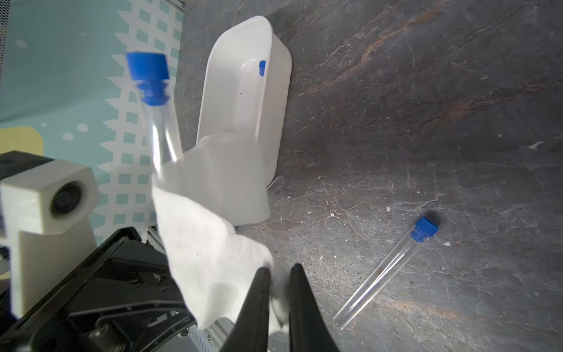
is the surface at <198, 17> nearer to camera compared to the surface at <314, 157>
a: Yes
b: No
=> b
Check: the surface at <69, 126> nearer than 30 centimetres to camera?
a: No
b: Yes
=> a
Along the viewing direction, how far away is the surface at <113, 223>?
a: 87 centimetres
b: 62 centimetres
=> b
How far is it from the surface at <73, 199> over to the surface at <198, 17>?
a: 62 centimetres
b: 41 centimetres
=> a
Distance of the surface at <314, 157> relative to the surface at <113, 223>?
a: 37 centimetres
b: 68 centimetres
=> b
